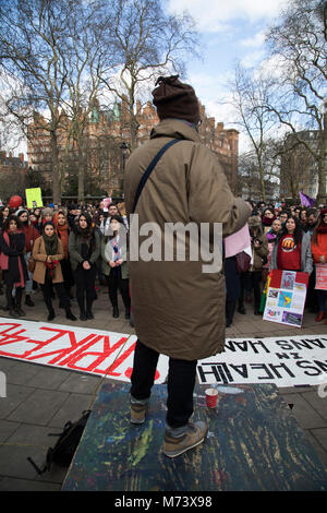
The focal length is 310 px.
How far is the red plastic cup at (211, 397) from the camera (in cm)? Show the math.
Edges: (211, 388), (211, 409)
Physical size: about 15.4 cm
Apparent size = 409 - 388 = 21 px
Depth = focal length * physical size / apparent size = 310 * 15.4 / 21 = 227.3 cm
